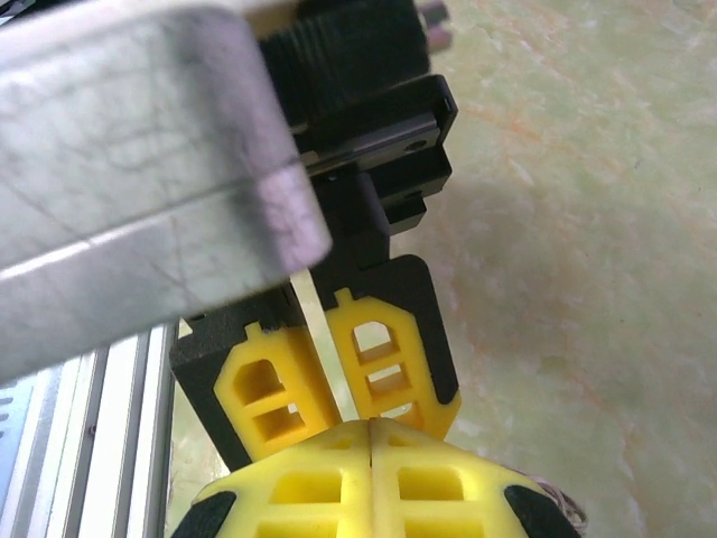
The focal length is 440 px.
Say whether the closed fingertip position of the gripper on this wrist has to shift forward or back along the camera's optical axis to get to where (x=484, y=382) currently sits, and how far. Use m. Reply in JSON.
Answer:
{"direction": "forward", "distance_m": 0.175}

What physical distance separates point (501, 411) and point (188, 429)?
7.58 inches

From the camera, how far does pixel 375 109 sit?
10.1 centimetres

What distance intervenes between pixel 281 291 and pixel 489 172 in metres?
0.283

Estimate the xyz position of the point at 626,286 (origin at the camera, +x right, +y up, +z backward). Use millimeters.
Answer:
(177, -11, -288)

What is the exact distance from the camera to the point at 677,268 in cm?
29.1

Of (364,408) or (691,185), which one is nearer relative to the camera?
(364,408)

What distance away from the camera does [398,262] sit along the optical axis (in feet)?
0.326

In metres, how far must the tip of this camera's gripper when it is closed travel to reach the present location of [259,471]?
0.030

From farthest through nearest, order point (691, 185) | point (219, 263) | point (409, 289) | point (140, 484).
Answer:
point (691, 185) > point (140, 484) > point (409, 289) > point (219, 263)

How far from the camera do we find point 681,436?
242 millimetres

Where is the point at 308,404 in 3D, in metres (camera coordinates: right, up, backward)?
(-0.012, -0.032, -0.103)

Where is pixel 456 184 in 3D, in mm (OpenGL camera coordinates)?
(74, 67, -343)

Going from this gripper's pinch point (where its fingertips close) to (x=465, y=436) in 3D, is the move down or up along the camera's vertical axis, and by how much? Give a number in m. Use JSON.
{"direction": "down", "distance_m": 0.061}

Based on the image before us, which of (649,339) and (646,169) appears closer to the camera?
(649,339)

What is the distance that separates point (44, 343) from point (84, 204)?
12 millimetres

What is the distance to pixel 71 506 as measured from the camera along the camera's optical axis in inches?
10.20

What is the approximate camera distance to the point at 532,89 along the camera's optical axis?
38.5cm

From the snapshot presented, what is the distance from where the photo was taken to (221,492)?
0.064m

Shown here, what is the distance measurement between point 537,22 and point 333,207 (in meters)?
0.442

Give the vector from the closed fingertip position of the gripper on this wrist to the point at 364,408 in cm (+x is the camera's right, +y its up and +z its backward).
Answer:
(-0.1, 0.3, -1.3)

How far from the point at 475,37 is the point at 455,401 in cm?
42.1

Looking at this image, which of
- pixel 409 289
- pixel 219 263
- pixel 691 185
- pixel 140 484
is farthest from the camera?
pixel 691 185

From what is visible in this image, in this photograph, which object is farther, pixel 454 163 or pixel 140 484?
pixel 454 163

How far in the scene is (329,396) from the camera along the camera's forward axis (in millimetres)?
109

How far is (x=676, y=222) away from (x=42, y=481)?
454 mm

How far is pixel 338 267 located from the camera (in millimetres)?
98
